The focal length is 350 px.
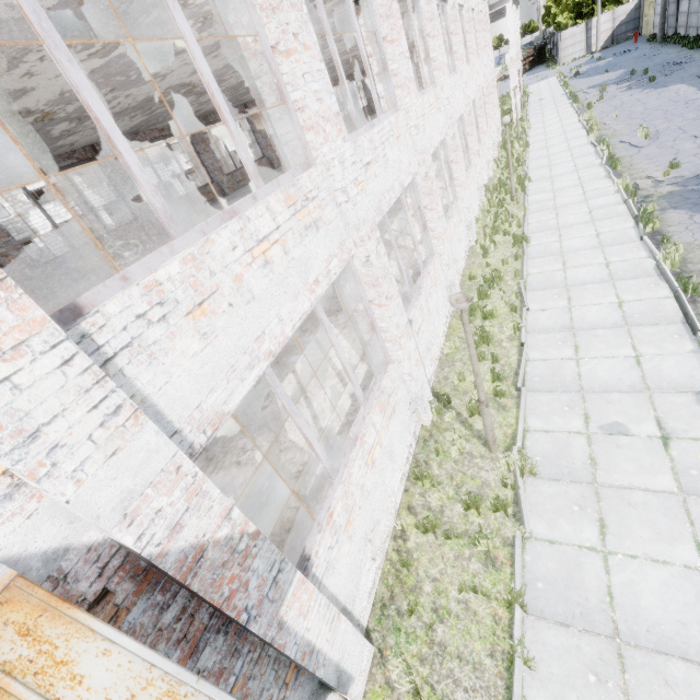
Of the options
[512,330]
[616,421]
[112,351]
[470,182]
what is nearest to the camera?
[112,351]

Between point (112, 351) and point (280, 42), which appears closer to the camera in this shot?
point (112, 351)

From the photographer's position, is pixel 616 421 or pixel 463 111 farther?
pixel 463 111

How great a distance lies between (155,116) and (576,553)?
1586 centimetres

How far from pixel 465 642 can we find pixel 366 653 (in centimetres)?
129

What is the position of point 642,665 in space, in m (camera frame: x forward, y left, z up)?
(3.84, -3.21, -3.46)

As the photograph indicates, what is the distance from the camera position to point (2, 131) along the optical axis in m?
6.95

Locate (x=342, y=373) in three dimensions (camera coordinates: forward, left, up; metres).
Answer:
(8.04, 0.16, -0.54)

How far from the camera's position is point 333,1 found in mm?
8234

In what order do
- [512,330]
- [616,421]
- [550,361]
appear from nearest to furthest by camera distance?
[616,421], [550,361], [512,330]

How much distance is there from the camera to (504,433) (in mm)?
6691

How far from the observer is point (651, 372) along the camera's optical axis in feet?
21.6

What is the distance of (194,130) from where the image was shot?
14906 millimetres

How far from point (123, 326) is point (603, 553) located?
6.21 metres

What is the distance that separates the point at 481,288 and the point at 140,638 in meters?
10.1

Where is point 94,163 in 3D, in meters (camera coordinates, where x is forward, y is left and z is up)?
(12.02, 8.77, 6.40)

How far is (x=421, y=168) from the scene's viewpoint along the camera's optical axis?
8.49 m

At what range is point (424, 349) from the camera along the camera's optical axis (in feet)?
26.6

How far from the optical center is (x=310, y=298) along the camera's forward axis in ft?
14.1

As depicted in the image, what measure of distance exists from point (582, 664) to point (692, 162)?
1651 centimetres

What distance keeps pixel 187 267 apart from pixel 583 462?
6434 mm

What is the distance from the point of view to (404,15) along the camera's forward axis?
45.7 feet
